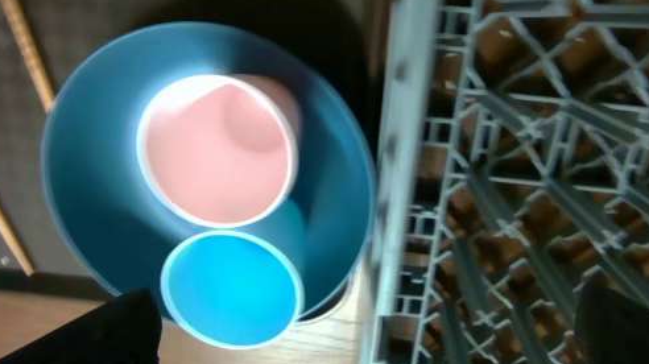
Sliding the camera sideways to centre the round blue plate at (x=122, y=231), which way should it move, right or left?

left

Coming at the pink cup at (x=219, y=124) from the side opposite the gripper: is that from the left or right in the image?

left

